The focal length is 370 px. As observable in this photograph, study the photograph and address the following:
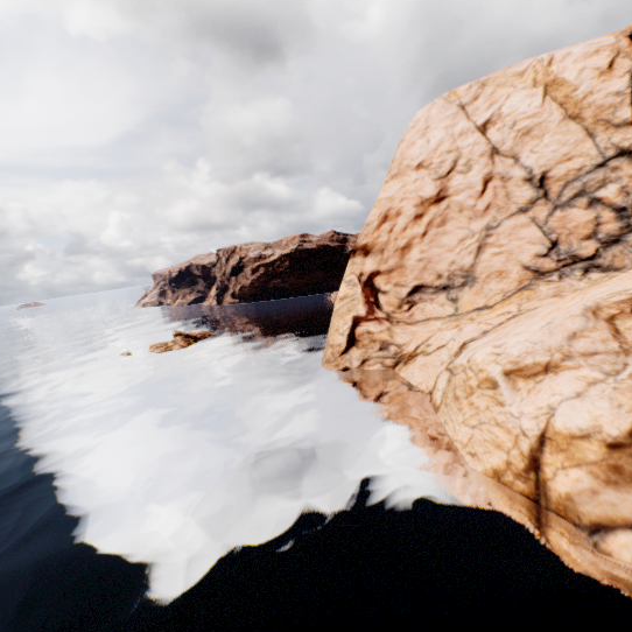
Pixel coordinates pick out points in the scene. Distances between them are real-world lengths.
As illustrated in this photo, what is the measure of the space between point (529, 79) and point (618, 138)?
1218cm

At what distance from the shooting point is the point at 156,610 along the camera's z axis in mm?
12782

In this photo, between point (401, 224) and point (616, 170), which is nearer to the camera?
point (616, 170)

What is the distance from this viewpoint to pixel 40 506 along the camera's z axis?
19857 mm

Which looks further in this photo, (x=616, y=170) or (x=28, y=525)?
(x=616, y=170)

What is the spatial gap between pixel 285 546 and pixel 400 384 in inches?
665

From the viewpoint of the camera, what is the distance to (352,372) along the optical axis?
3344 cm

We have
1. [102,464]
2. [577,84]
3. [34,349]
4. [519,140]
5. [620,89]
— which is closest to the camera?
[102,464]

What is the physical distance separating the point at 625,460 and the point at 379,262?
104ft

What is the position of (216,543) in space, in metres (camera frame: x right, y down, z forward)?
(-4.06, 9.26, 15.35)

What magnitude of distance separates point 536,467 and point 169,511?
16.5 m

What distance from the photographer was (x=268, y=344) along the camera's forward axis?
48.6 m

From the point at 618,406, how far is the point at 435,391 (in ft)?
39.3

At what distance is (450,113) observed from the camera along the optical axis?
42682mm

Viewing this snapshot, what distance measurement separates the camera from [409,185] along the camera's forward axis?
141ft

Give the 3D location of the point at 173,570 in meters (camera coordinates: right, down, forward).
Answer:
(-5.42, 9.66, 14.35)

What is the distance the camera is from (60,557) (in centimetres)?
1589

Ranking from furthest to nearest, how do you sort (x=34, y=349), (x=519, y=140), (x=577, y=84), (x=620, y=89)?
(x=34, y=349), (x=519, y=140), (x=577, y=84), (x=620, y=89)

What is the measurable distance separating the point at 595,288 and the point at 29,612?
2824cm

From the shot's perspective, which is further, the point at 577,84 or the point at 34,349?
the point at 34,349

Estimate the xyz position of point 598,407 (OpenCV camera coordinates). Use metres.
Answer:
(10.64, 3.45, 14.08)

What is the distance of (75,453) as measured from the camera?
2546cm

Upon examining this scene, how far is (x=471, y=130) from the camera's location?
4014 cm
